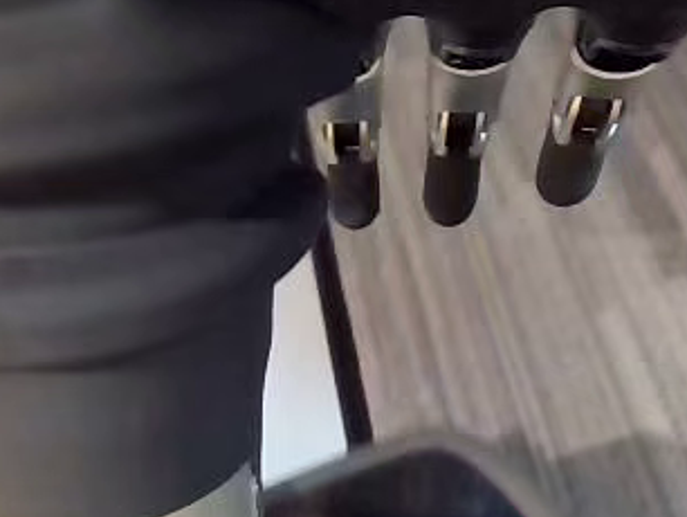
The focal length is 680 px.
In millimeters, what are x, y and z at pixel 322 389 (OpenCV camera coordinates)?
(-26, 161, 815)

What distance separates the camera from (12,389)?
0.054 meters

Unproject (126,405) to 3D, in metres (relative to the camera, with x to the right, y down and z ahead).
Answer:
(-0.018, 0.012, 0.056)

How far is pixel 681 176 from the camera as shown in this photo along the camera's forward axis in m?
0.711

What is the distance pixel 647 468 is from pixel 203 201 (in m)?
0.662

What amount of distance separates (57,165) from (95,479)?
0.090 feet

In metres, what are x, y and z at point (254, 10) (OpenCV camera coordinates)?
(-0.006, -0.017, 0.050)

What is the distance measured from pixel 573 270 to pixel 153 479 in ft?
2.413

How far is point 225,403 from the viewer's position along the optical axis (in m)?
0.061

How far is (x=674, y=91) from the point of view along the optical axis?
75.7cm

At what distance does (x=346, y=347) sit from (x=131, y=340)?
86.0 cm

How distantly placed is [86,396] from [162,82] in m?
0.026

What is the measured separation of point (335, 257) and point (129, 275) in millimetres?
937

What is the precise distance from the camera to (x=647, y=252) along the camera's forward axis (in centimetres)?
70.1

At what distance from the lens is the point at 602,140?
0.153 metres

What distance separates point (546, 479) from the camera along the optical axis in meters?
0.664

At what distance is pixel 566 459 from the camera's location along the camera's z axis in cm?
66.1

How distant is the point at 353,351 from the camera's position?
89.6cm
